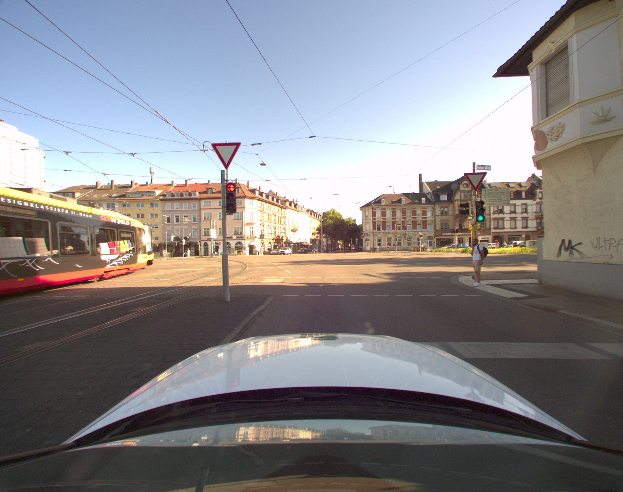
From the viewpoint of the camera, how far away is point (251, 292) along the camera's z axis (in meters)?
7.35

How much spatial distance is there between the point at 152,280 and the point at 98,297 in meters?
3.64

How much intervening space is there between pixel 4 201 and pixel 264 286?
765 cm

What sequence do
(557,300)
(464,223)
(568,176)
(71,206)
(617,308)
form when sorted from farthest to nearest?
(464,223), (71,206), (568,176), (557,300), (617,308)

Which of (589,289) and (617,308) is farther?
(589,289)

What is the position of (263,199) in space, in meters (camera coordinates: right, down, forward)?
(-13.92, -11.76, 61.37)

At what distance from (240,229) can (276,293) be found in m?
54.1

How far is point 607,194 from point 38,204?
1651cm

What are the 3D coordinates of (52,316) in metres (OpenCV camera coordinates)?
(-5.72, 1.54, 5.06)

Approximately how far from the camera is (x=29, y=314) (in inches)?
209

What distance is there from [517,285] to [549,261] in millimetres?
1155

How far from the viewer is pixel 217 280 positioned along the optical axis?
10276 mm

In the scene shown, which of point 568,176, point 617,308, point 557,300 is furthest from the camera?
point 568,176

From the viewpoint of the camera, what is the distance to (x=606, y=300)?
18.2 ft

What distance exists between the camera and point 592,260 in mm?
6222

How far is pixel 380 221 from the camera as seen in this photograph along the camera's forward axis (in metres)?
57.5

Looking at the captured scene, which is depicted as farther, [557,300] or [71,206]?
[71,206]

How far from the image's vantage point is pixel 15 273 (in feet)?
22.2

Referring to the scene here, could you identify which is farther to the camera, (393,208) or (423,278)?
(393,208)

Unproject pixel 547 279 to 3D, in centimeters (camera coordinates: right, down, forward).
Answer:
(734, 108, 740)

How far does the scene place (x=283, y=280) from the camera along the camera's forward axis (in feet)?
31.4

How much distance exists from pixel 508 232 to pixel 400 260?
2109 inches

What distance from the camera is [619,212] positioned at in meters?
5.63
